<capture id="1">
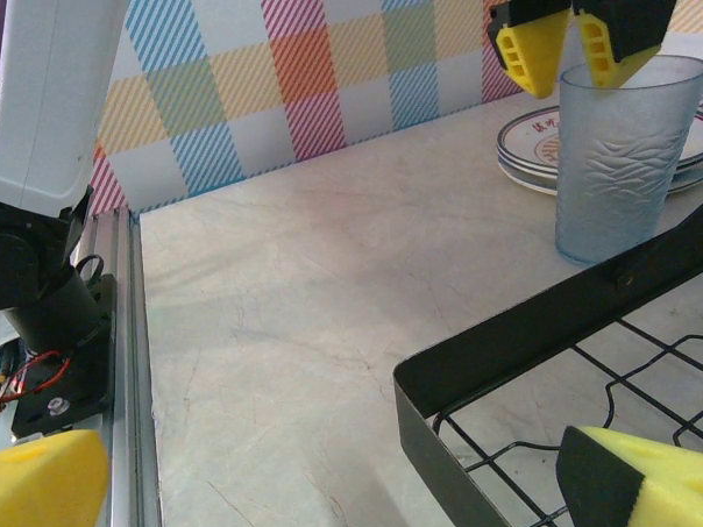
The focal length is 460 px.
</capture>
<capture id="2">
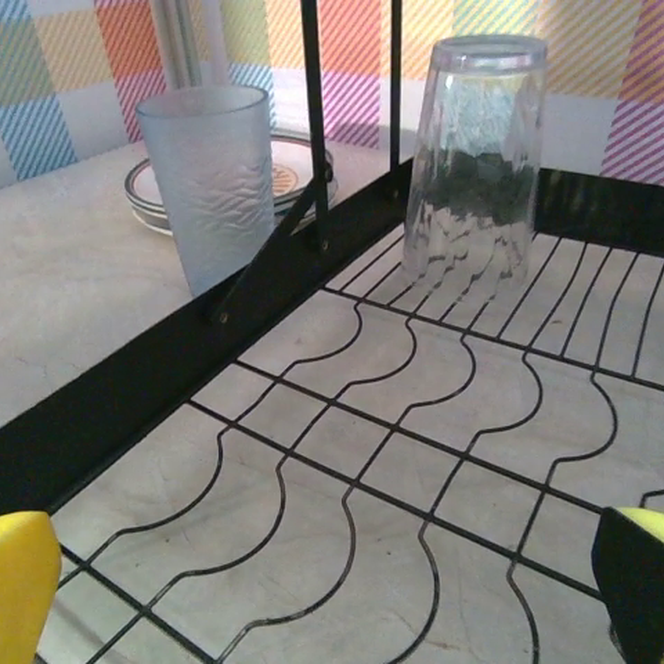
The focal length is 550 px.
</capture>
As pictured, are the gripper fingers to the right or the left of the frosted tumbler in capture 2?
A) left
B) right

B) right

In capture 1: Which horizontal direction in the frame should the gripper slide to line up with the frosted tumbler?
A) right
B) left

A) right

